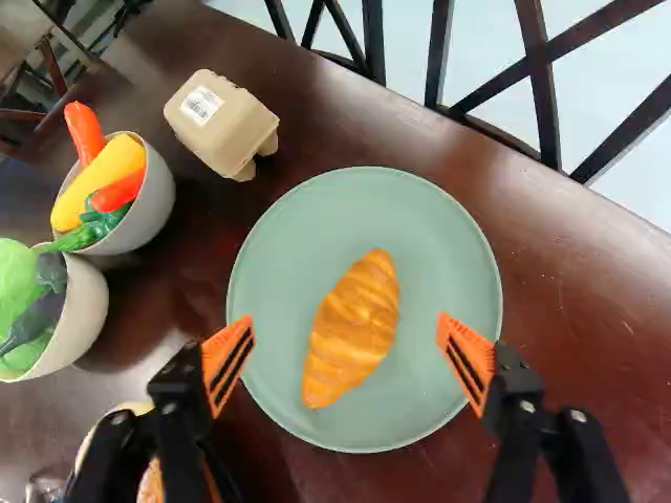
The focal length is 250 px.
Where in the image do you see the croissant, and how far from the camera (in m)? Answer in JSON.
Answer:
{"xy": [353, 328], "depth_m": 0.190}

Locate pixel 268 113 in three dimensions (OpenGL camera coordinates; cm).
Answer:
(-8.7, 17.0, -28.4)

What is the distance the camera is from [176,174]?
1.205 feet

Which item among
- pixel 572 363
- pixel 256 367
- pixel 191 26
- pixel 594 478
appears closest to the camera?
pixel 594 478

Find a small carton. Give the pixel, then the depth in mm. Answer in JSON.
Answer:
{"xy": [222, 125], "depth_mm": 267}

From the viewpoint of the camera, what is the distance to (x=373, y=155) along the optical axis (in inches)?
11.04

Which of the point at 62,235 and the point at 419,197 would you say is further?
the point at 62,235

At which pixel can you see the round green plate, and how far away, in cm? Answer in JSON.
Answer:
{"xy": [446, 263], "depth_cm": 22.1}

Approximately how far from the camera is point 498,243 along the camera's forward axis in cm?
22.0

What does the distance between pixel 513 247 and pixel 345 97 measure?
26.3 centimetres

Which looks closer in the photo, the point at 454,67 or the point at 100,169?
the point at 100,169

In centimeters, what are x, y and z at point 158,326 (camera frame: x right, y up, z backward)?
(-22.6, -7.9, -30.0)

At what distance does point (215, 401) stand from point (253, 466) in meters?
0.166

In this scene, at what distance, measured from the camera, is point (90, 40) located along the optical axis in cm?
225.4

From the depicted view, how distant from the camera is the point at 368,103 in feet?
0.989

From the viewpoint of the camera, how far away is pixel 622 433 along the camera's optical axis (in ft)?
0.542

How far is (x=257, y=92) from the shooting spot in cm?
36.5

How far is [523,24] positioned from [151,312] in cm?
64.4

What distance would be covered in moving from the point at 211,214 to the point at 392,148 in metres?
0.242

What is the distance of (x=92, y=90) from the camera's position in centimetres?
52.6
